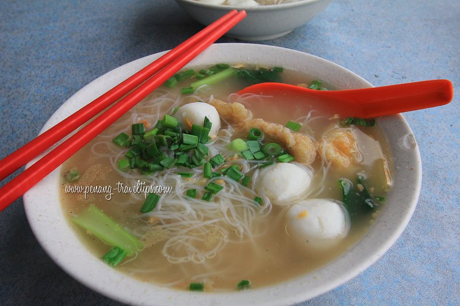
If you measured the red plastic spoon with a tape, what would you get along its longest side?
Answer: Around 123 millimetres long.
